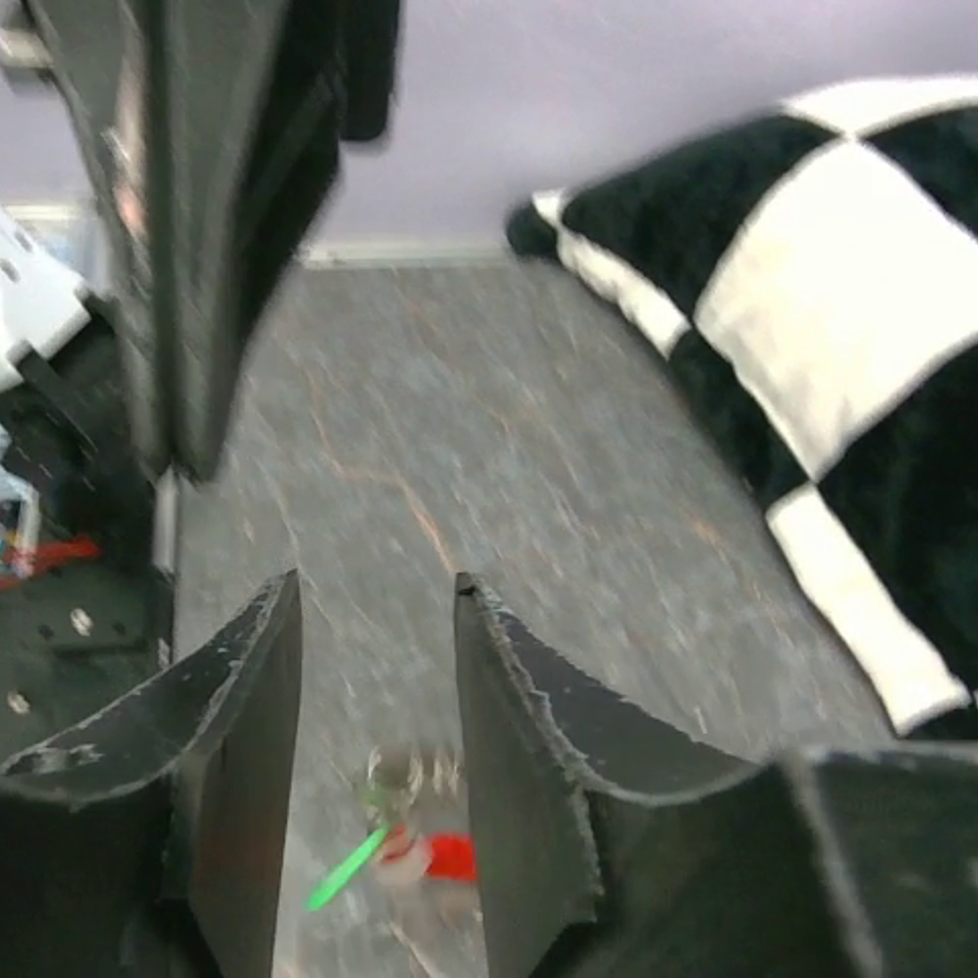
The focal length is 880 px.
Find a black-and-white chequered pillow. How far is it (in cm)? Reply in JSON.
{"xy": [928, 276], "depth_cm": 46.7}
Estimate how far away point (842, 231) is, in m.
0.502
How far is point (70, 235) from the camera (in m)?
0.695
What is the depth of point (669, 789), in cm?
6.5
